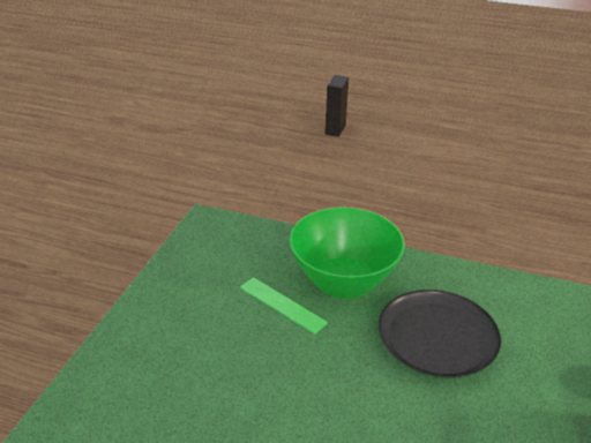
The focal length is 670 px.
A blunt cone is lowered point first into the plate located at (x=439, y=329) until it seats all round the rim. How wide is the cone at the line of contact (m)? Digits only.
0.19
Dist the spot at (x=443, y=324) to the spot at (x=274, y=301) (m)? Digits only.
0.29
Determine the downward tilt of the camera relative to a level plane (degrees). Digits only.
36
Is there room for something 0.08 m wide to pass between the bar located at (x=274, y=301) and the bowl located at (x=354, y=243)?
no
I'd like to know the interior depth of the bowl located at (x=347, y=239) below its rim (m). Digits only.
0.08
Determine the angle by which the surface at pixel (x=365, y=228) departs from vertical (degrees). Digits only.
26
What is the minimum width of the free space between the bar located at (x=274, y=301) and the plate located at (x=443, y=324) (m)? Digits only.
0.08
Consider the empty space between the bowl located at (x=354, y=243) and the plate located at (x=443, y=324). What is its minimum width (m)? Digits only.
0.04
